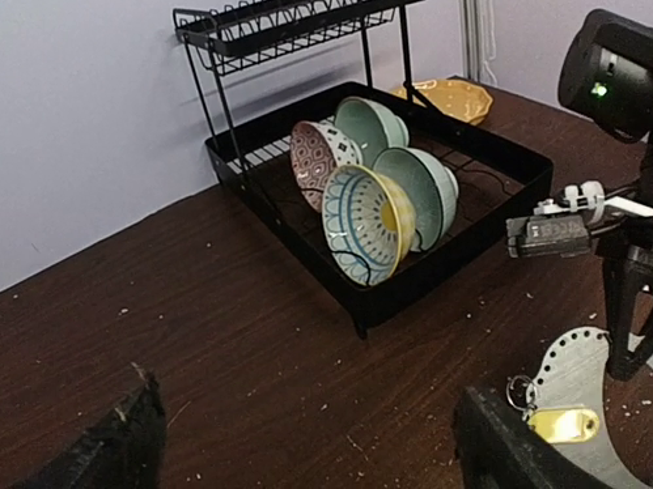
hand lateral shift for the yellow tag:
16 cm to the right
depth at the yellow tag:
23 cm
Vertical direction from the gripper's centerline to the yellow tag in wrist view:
Down
